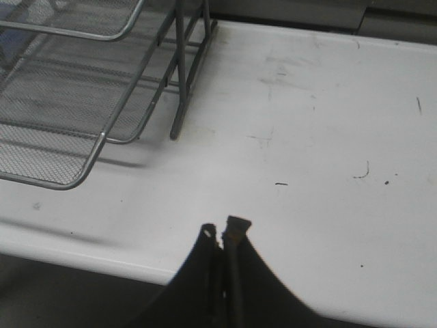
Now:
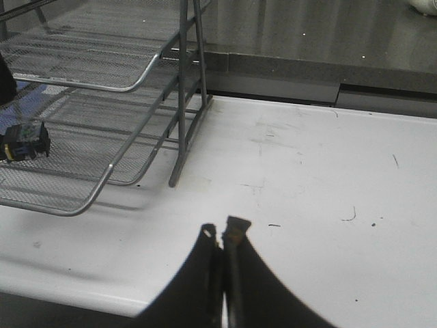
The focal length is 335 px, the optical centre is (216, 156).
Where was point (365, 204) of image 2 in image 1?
[380, 158]
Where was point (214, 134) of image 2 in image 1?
[219, 73]
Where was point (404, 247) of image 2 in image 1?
[416, 208]
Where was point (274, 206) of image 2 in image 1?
[283, 161]
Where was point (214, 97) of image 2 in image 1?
[219, 23]
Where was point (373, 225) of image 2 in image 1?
[387, 183]
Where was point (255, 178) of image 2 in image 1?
[262, 127]
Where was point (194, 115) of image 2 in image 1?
[196, 48]
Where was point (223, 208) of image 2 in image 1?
[228, 166]
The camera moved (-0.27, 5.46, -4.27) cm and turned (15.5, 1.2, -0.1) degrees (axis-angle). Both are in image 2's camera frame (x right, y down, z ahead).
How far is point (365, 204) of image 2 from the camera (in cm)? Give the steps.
Match in image 1: (380, 158)
Lens distortion: small
Without the rotation = (380, 158) rotated by (-15.5, -1.2, 0.1) degrees = (378, 251)
Disparity in y = 251 - 204 = 47 px
Pixels from centre = 251 - 156 = 95 px
Depth = (focal length * move down - pixels from centre * move ahead) / disparity = (335 * 5.46 - 95 * (-4.27)) / 47 = (1829.1 - (-405.65)) / 47 = 2234.75 / 47 = 47.5 cm
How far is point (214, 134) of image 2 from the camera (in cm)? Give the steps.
Match in image 1: (219, 73)
Lens distortion: small
Without the rotation = (219, 73) rotated by (-15.5, -1.2, 0.1) degrees = (212, 165)
Disparity in y = 165 - 134 = 31 px
Pixels from centre = 165 - 156 = 9 px
Depth = (focal length * move down - pixels from centre * move ahead) / disparity = (335 * 5.46 - 9 * (-4.27)) / 31 = (1829.1 - (-38.43)) / 31 = 1867.53 / 31 = 60.2 cm
